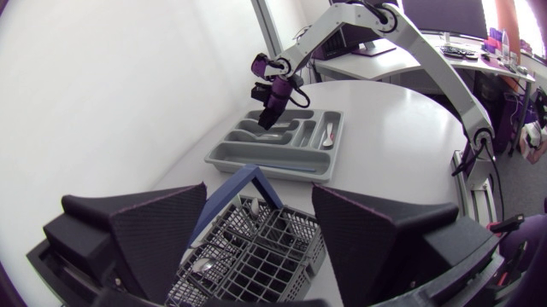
Does the basket near [257, 260] lie beyond 0.5m of the camera?

no

I'd like the distance from the camera to the point at [161, 17]. Reply in plain English.

The estimated depth of the point at [161, 17] from the camera is 0.591m.

what depth is the spoon near [203, 266] at
Reply in plain English.

Measured from the camera, the spoon near [203, 266] is 0.201m away.

The point at [209, 286] or the point at [344, 231]: which one is nearer the camera? Reply in plain English.

Measured from the camera, the closer of the point at [209, 286] and the point at [344, 231] is the point at [344, 231].

how far away is the spoon near [203, 266] from the basket near [257, 260]
Reply in plain English.

Measured in 3D, the distance from the basket near [257, 260] to the spoon near [203, 266] is 0.072m.

how far is the point at [257, 78] from the point at [344, 231] in real life
Reply in plain English.

The vector from the point at [344, 231] to the point at [257, 78] has a length of 1.174m.

Which is nearer to the camera, would you say: the point at [272, 136] or the point at [257, 78]? Reply in plain English.

Looking at the point at [272, 136] and the point at [257, 78], what sits nearer the lens is the point at [272, 136].

What's the camera depth reading for the point at [432, 144]? Reply in plain English.

Along the camera's viewing axis, the point at [432, 144] is 0.369m out.

